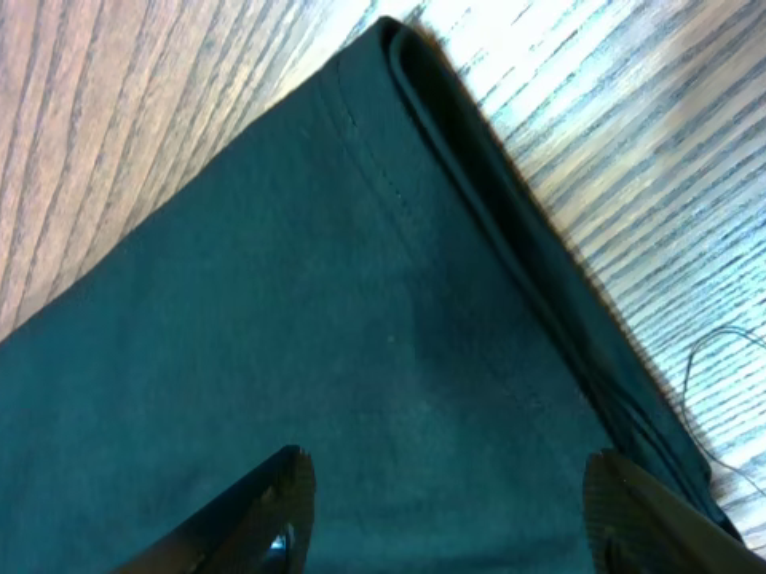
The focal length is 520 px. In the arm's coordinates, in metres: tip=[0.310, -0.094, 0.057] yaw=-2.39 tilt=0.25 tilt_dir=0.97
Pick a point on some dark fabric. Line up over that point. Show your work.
Dark fabric: at (343, 310)
Where the gripper would land: (500, 312)
Error right in the picture: about -0.049 m
Error up in the picture: about -0.009 m
Picture right, in the arm's axes = (cos(yaw), sin(yaw)) = (cos(-2.39), sin(-2.39)) = (-0.731, -0.683)
Picture up, in the arm's axes = (-sin(yaw), cos(yaw)) = (0.683, -0.731)
Move = error right * picture right + error up * picture up = -0.049 * (-0.731, -0.683) + (-0.009) * (0.683, -0.731) = (0.030, 0.040) m
New position = tip + move = (0.310, -0.094) + (0.030, 0.040) = (0.340, -0.054) m
Length of the move = sqrt(0.030^2 + 0.040^2) = 0.050 m
Lined up before the move (within 0.02 m)? 0.050 >= 0.02, so no
